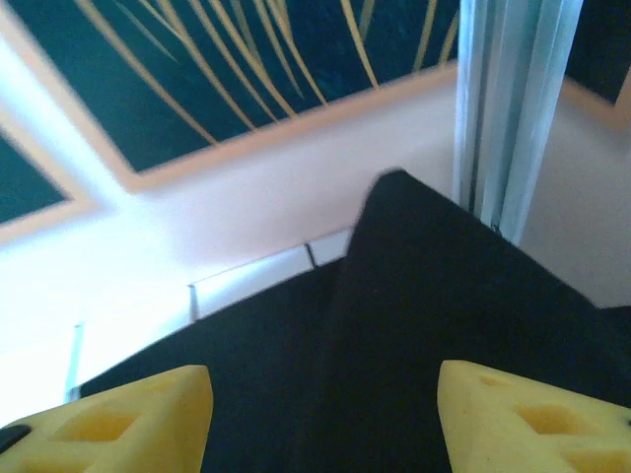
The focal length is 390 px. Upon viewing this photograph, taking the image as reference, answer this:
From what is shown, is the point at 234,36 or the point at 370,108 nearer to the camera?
the point at 234,36

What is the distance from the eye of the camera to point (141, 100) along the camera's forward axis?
20.5cm

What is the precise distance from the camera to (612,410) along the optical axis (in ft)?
0.214

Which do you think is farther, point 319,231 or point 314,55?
point 319,231

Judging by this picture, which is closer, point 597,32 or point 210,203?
point 597,32

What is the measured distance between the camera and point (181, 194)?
9.95 inches

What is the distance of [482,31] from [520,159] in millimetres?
86

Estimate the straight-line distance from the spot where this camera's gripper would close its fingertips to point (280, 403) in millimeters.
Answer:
105

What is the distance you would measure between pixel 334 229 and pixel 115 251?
161mm

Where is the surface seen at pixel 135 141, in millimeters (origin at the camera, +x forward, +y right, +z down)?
(220, -102, -57)

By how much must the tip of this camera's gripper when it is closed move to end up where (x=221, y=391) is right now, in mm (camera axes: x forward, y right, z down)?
(102, -49, 42)

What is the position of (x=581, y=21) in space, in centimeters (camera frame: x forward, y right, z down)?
(18.8, 13.0, -10.7)

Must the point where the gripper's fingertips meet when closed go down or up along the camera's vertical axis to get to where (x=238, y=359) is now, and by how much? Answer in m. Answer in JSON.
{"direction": "down", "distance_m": 0.028}

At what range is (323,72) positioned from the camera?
0.219 metres

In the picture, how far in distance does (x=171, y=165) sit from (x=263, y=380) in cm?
13.8

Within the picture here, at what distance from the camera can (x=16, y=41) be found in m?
0.174

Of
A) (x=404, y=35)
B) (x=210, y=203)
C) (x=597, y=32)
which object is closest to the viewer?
(x=597, y=32)

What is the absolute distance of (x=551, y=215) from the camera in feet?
0.826

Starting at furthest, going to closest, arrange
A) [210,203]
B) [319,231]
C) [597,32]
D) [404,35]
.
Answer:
1. [319,231]
2. [210,203]
3. [404,35]
4. [597,32]

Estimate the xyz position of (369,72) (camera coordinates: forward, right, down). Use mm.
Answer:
(226, 32, -98)

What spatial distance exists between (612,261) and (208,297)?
10.49 inches

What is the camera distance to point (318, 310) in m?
0.215

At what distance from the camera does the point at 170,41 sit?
0.621 ft

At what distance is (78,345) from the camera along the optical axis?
305 mm

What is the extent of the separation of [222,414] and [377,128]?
0.192 m

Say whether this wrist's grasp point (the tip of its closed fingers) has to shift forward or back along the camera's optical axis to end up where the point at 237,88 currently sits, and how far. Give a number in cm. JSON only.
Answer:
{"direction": "forward", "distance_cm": 12.1}

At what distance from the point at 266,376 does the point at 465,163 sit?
208 millimetres
